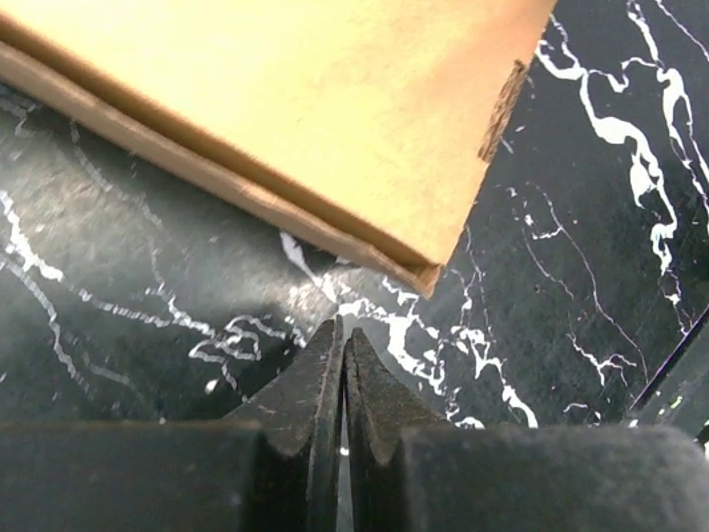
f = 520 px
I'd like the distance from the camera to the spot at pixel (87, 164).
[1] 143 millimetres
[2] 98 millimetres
1

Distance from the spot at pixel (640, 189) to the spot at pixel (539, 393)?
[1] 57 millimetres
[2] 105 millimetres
2

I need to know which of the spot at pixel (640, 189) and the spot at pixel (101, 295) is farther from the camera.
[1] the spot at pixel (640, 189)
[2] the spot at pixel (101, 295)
1

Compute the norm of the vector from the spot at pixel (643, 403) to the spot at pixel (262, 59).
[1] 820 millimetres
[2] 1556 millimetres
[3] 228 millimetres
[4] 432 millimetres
3

